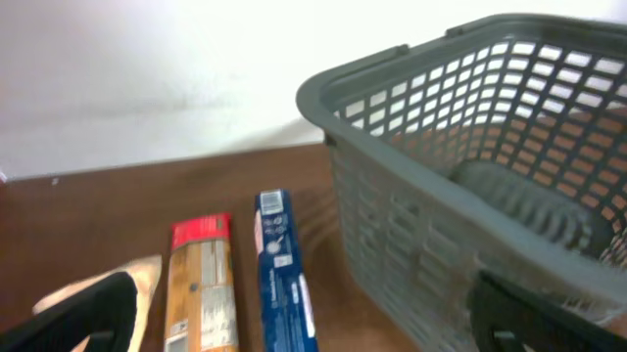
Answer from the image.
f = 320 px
The gripper backs away from the packet by moving to the right.
Increasing the gripper's distance from the box at pixel (284,274) requires a lateral move to the right.
